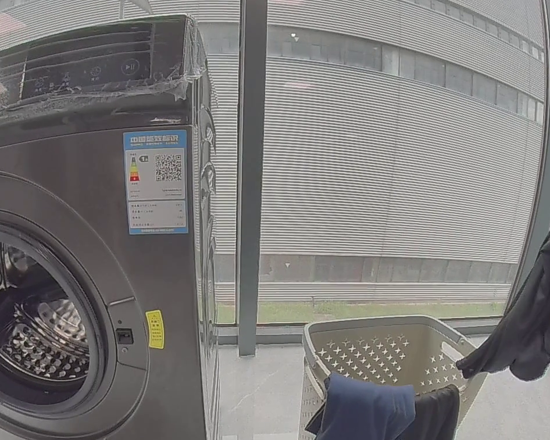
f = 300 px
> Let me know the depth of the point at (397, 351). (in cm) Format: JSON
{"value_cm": 70.2}
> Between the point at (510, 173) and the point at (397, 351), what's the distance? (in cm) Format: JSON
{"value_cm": 117.2}
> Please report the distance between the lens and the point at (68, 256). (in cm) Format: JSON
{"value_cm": 31.6}
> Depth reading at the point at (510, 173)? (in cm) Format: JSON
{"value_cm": 130.1}
